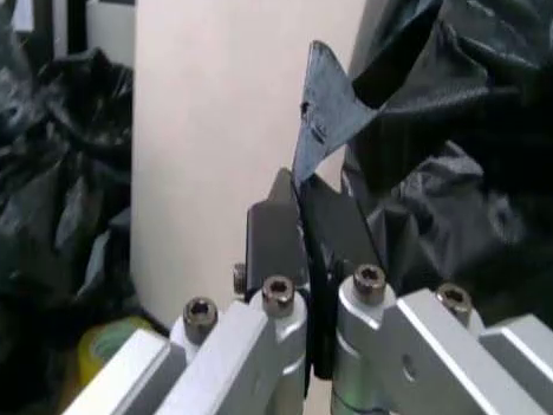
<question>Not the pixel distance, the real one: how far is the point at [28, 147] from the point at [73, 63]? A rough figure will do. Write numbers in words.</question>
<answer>thirty-two centimetres</answer>
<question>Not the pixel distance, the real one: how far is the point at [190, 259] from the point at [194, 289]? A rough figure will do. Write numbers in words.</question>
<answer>four centimetres</answer>
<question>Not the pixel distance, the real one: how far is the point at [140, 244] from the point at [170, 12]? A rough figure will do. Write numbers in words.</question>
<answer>thirty-two centimetres</answer>
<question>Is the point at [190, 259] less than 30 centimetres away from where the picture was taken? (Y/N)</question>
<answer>N</answer>
